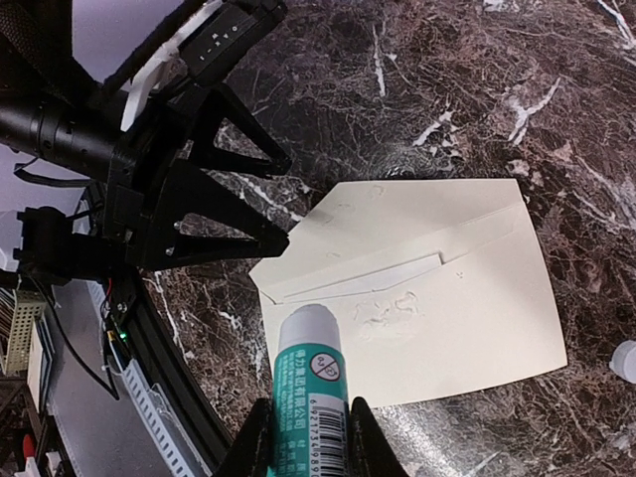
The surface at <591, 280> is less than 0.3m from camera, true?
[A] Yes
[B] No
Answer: [A] Yes
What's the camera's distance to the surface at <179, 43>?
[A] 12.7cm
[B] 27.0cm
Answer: [A] 12.7cm
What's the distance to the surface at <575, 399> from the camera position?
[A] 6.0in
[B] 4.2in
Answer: [A] 6.0in
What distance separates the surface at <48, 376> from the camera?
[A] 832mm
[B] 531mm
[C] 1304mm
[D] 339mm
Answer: [B] 531mm
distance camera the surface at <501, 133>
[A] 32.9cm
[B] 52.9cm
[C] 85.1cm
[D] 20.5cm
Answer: [D] 20.5cm
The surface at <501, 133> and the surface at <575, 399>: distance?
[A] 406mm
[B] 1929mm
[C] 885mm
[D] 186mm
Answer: [D] 186mm
